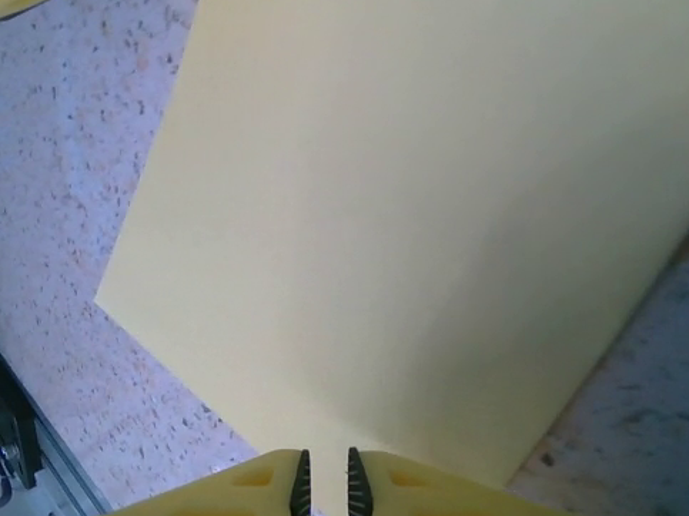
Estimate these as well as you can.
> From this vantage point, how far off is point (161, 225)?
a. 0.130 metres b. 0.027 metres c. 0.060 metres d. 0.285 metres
a.
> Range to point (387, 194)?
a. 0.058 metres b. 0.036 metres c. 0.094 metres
c.
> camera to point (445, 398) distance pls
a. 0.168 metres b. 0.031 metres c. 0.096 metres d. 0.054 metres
c.
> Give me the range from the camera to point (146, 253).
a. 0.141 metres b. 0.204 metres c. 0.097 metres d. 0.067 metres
a.
